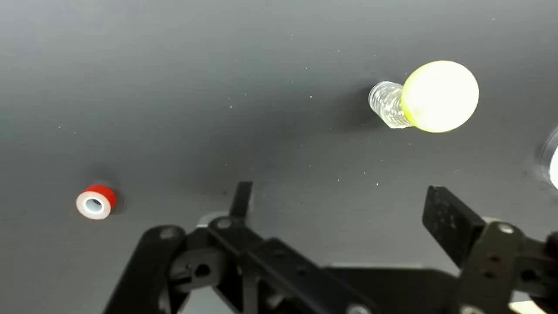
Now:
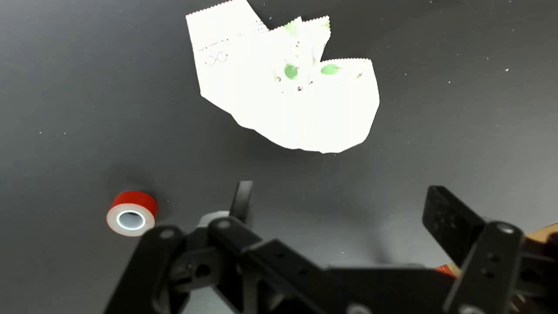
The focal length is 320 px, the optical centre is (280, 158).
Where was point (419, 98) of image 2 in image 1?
[317, 184]
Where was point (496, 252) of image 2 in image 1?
on the gripper
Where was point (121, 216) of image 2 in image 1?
[87, 201]
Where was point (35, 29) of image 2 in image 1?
[87, 70]
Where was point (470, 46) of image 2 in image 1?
[354, 162]
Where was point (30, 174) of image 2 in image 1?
[38, 151]
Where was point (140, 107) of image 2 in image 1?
[131, 133]
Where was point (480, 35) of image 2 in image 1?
[361, 157]
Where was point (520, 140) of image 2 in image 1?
[386, 236]
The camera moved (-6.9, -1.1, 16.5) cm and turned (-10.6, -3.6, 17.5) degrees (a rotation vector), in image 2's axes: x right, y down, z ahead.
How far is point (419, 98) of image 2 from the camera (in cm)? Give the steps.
Match in image 1: (317, 184)
Lens distortion: small
Corrected for the turn = (317, 184) rotated by (10.6, 3.6, -17.5) degrees = (335, 110)
Parallax in x = 335 - 419 = -84 px
Pixels from centre = 335 - 280 = 55 px
Depth = (focal length * move right - pixels from centre * move ahead) / parallax = (320 * (-6.9) - 55 * 16.5) / (-84) = (-2208 - 907.5) / (-84) = -3115.5 / (-84) = 37.1 cm
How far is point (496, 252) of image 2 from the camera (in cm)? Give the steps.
Match in image 1: it moves with the camera, so can't triangulate
Estimated depth ~ 9.5 cm
